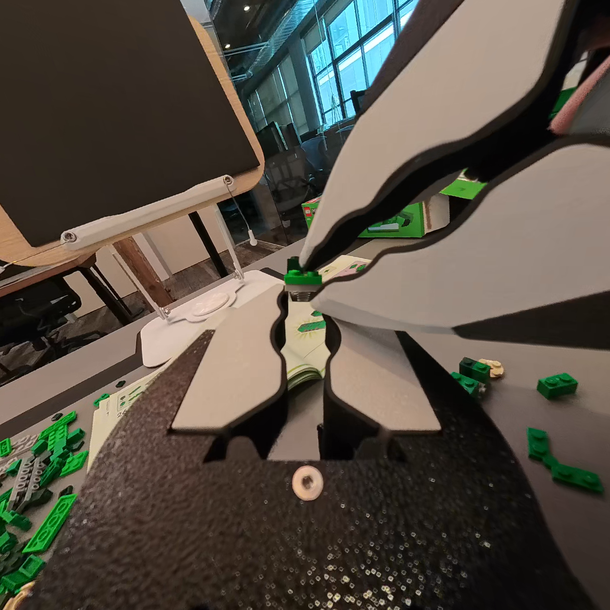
[request] Which lies at a shorter distance from the camera: the white stand at (198, 307) or the small lego assembly at (302, 280)?
[reply] small lego assembly
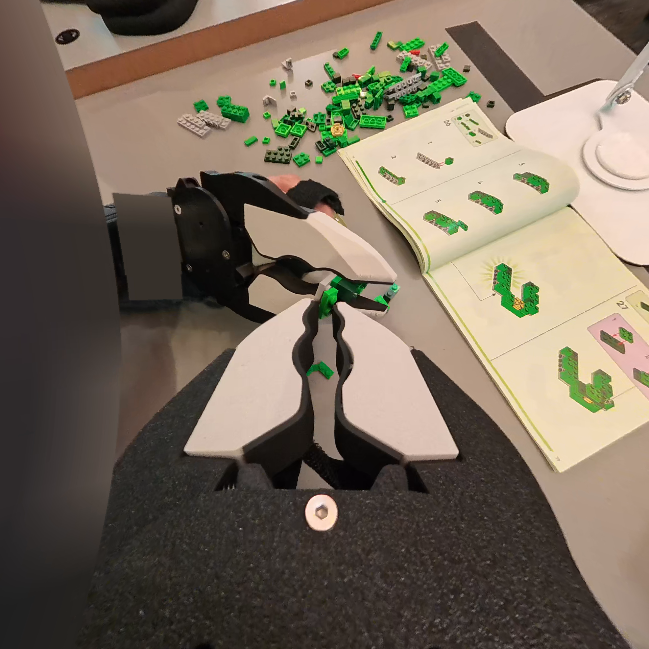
[request] Which lies at a shorter distance from the camera: pixel (560, 397) or the open instruction booklet at (509, 263)?
[reply] pixel (560, 397)
